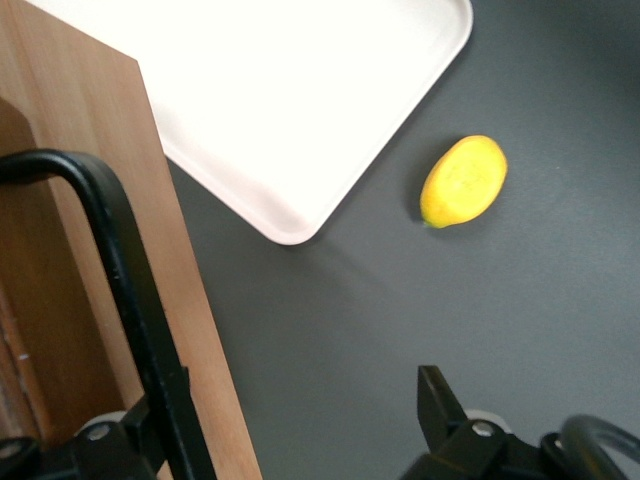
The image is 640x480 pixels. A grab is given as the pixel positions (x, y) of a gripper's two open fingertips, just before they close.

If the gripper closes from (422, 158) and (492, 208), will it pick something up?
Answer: Yes

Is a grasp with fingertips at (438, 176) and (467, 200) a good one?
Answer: No

